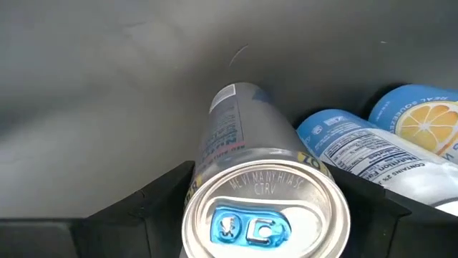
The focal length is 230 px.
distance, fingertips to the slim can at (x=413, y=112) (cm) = 12.5
